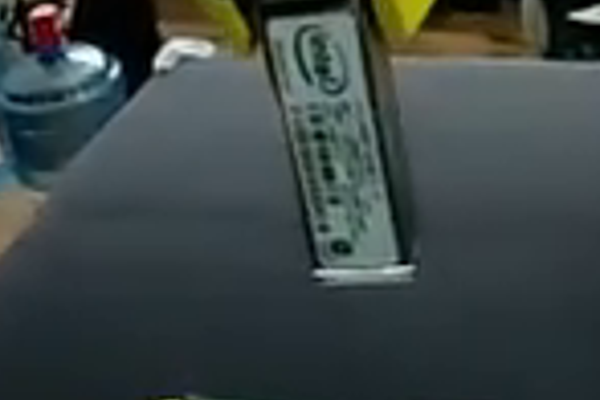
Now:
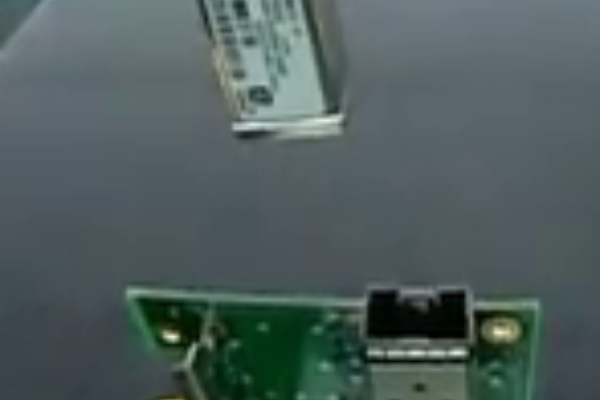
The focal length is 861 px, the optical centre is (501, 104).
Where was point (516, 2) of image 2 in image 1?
[559, 149]
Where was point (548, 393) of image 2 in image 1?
out of view
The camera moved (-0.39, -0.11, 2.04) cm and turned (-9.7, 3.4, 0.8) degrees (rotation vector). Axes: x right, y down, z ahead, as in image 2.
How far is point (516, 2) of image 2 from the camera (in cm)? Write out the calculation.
In image 1: (559, 149)
Lens distortion: small
Without the rotation = (559, 149) rotated by (9.7, -3.4, -0.8) degrees = (507, 2)
Shift in x = 507 - 516 = -9 px, too small to triangulate
Estimated depth ≈ 48.2 cm
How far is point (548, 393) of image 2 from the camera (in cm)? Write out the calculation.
In image 1: out of view, so can't triangulate
Estimated depth ≈ 28.3 cm
